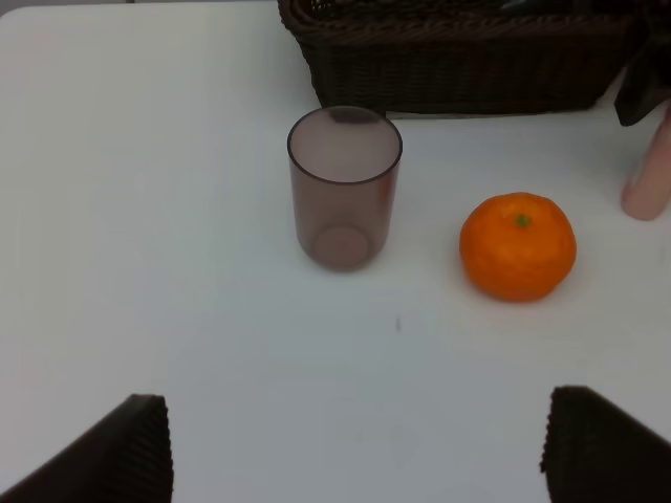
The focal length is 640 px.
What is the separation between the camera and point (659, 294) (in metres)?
0.44

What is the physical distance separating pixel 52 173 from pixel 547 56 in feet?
1.26

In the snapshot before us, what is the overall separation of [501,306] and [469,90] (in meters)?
0.18

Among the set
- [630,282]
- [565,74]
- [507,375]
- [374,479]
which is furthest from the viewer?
[565,74]

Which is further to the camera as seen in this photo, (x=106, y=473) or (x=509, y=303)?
(x=509, y=303)

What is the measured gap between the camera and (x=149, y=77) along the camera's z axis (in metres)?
0.56

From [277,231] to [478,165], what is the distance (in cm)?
17.2

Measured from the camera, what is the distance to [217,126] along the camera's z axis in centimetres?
52.5

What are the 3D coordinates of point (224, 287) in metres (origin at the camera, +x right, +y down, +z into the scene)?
(-0.074, 0.027, 0.434)

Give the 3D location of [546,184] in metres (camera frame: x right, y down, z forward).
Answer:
(0.166, -0.049, 0.499)

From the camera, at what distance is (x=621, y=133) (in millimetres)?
533

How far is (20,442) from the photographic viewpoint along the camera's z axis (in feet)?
1.21

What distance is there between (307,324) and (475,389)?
0.372 feet

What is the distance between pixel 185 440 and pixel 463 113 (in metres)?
0.34

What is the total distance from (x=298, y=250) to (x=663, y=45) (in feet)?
0.88

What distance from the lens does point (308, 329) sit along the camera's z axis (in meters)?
0.42

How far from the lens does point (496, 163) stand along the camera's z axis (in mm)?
511

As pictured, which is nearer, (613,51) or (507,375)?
(507,375)

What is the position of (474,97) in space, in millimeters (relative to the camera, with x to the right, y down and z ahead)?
(115, -122, 520)

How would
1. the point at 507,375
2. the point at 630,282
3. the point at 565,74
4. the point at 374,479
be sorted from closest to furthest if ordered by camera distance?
the point at 374,479
the point at 507,375
the point at 630,282
the point at 565,74

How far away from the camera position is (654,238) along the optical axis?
0.47 meters

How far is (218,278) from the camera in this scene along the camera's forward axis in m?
0.44

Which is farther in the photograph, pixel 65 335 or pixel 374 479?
pixel 65 335
